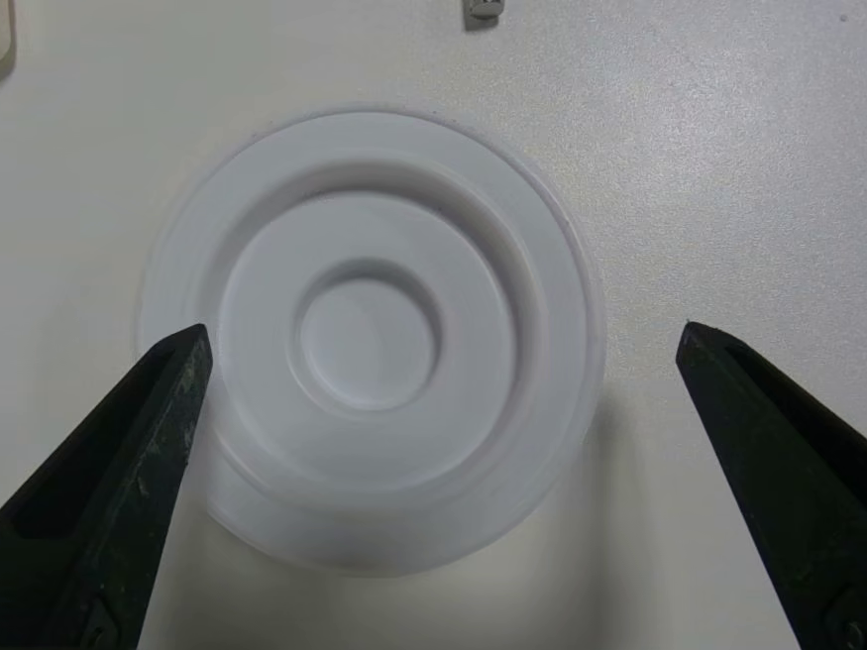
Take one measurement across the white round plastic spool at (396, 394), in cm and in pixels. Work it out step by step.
Physical size ≈ 10.0 cm
Opposite edges: (295, 122), (457, 558)
Size in pixels = √((457 − 295)² + (558 − 122)²) = 465 px
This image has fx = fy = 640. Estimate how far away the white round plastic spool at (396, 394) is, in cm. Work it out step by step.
Distance from the camera = focal length × physical size ÷ size in pixels = 640 × 10.0 ÷ 465 = 13.8 cm
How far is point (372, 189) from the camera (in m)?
0.142
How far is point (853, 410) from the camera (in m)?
0.153
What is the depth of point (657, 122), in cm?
16.0
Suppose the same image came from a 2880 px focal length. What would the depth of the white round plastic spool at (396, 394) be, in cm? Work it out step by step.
Distance from the camera = focal length × physical size ÷ size in pixels = 2880 × 10.0 ÷ 465 = 61.9 cm
